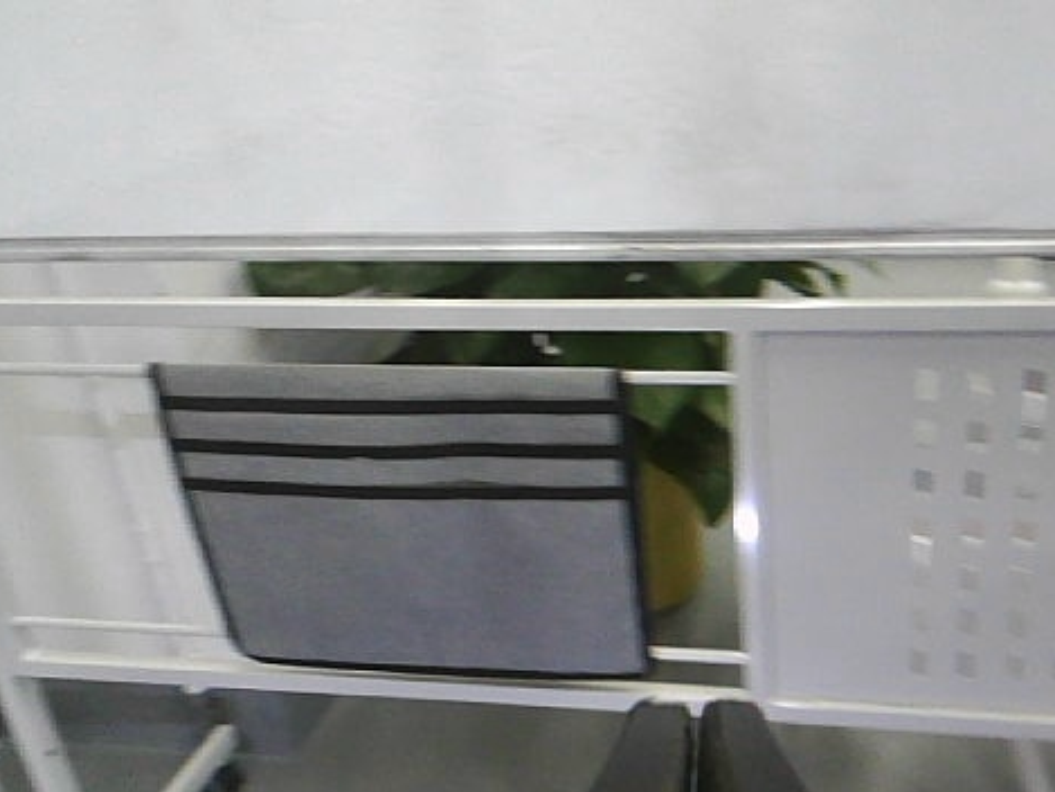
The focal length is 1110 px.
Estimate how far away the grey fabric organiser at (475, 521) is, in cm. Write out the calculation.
Physical size ≈ 39.8 cm
Edges: (194, 516), (632, 524)
Apparent size = √((632 − 194)² + (524 − 516)²) = 438 px
Distance from the camera = focal length × physical size / apparent size = 1110 × 39.8 / 438 = 100.9 cm
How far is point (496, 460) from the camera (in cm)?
90.6
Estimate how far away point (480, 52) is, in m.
0.786
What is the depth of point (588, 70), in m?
0.780
